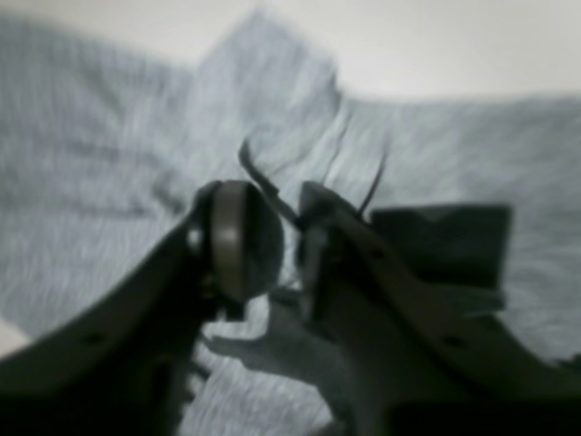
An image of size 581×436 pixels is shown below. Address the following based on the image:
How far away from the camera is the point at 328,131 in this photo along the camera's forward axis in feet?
0.54

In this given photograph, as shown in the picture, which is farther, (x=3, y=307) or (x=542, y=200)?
(x=3, y=307)

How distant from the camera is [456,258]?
0.14 meters

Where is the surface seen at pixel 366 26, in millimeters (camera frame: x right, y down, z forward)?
(36, -92, 162)

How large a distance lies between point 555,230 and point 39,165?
10.90 inches

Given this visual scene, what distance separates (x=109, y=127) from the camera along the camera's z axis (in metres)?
0.18

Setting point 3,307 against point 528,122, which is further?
point 3,307

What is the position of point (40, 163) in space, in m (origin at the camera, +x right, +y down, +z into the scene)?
(-0.154, -0.034, 0.193)

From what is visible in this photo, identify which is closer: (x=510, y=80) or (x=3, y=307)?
(x=510, y=80)

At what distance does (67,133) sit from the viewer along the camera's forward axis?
0.19 metres

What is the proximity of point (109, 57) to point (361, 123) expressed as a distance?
0.15 m

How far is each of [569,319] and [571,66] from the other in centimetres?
10.9

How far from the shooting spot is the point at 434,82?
0.16 meters

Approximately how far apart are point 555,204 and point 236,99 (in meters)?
0.15

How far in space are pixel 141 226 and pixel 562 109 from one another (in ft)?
0.69

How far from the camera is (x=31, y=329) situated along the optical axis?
205mm

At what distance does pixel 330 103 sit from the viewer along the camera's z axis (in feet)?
0.54

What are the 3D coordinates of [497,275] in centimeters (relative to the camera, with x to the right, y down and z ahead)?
(8.4, 2.3, 14.1)

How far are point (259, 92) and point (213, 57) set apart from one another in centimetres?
3.2

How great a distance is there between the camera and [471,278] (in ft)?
0.46

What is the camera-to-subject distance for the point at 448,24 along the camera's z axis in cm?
15.5
